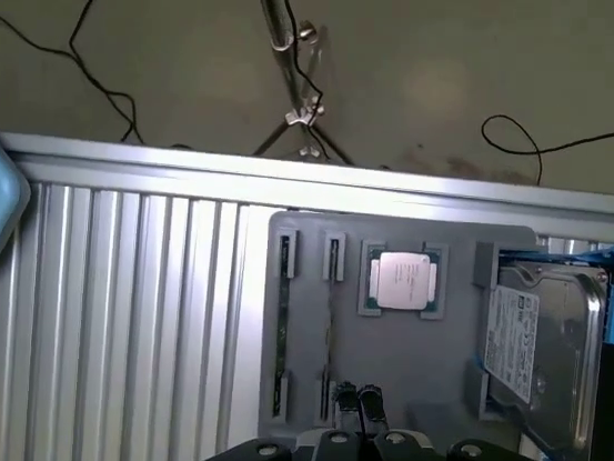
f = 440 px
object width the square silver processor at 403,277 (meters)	0.049
